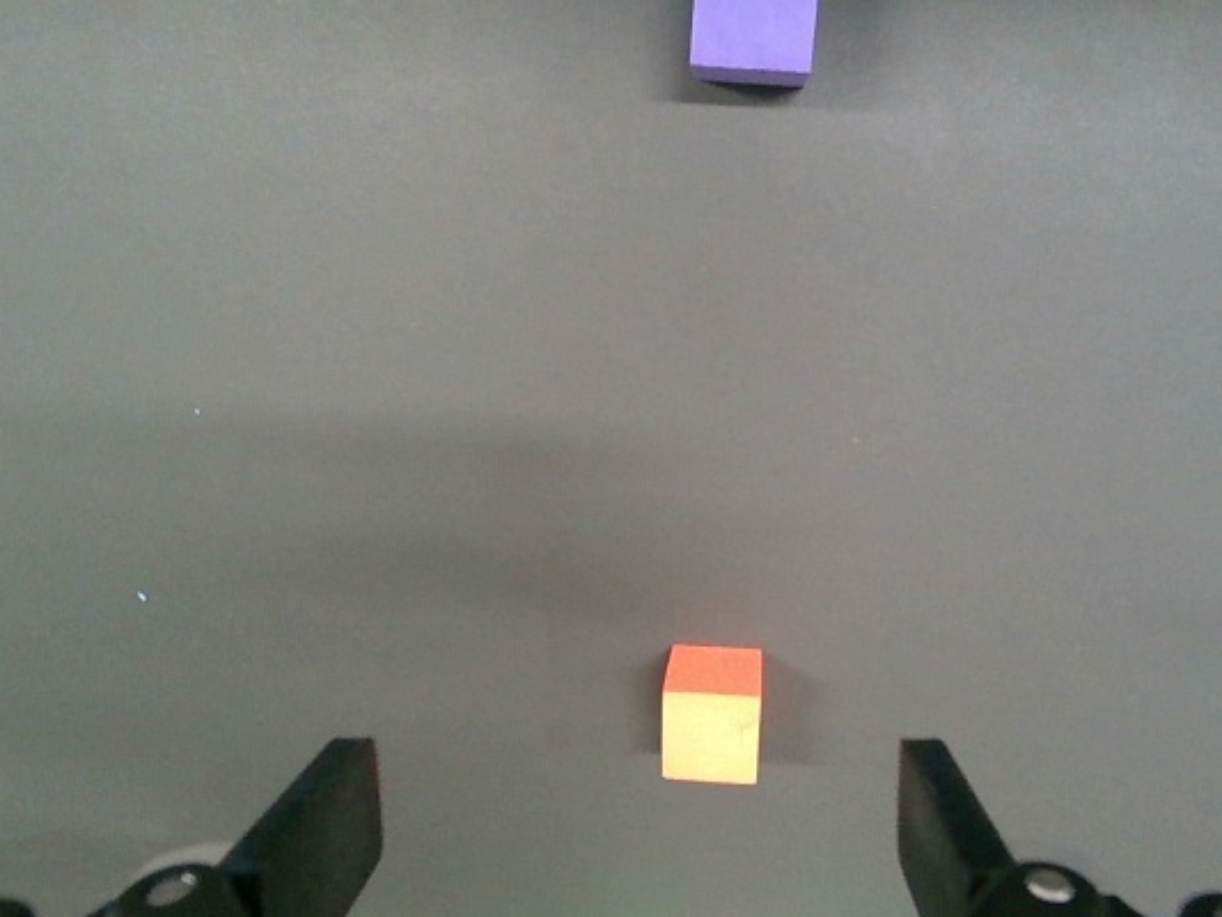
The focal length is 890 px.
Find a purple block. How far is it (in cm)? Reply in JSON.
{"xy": [753, 35], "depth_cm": 43.3}
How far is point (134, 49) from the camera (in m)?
0.52
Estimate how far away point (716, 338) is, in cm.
53.6
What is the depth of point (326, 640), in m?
0.62
